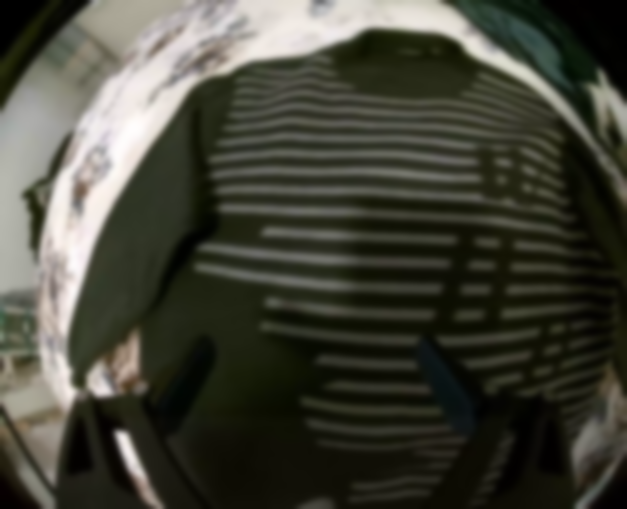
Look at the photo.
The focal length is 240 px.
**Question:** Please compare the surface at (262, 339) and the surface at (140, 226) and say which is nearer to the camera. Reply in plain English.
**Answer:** The surface at (262, 339).

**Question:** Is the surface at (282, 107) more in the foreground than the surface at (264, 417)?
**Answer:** no

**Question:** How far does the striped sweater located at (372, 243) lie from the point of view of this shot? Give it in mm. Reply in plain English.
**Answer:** Approximately 158 mm.

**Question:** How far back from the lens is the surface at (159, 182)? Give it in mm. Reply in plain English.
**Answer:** About 201 mm.

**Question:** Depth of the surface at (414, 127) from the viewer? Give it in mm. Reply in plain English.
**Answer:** Maybe 164 mm.

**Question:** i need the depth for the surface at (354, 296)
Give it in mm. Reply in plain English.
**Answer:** Roughly 155 mm from the viewpoint.

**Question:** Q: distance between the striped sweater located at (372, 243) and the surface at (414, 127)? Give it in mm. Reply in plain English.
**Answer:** Around 110 mm.

